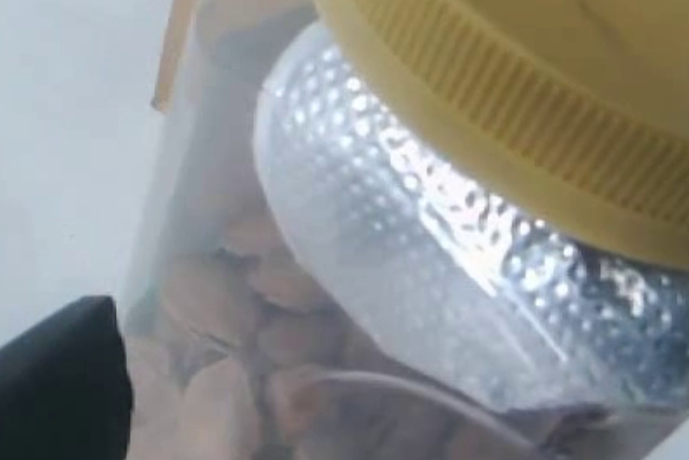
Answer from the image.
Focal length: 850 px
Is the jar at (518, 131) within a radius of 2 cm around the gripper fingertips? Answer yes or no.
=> no
